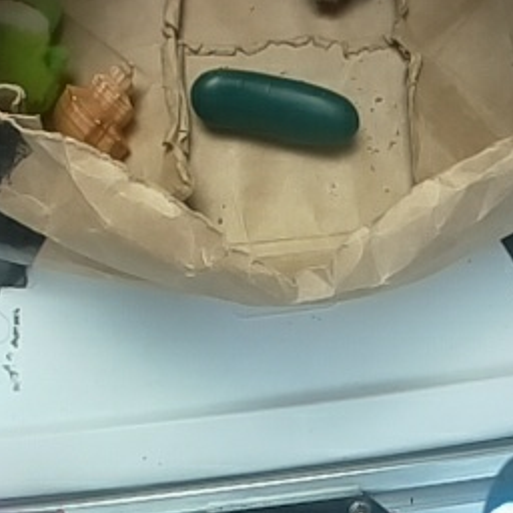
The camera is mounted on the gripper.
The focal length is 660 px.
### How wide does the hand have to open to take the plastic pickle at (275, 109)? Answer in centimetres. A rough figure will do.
3 cm

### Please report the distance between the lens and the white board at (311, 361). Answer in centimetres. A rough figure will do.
29 cm

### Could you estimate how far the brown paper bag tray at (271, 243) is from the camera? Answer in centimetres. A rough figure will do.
30 cm

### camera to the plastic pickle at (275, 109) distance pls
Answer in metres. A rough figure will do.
0.28 m

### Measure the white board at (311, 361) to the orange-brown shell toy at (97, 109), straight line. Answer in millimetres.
143 mm

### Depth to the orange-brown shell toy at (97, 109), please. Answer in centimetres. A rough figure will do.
28 cm

